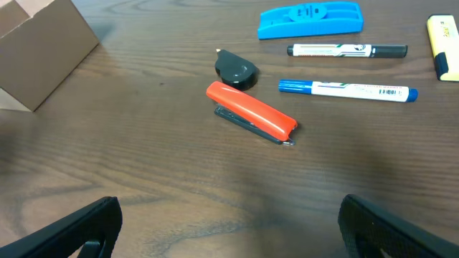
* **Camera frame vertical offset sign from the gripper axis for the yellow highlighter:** Up.
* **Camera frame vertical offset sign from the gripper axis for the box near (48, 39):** Up.
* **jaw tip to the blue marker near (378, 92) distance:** 9 inches.
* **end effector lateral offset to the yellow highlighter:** 10 inches right.
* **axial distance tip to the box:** 13 inches.
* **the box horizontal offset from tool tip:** 12 inches left.
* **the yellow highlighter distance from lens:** 11 inches.
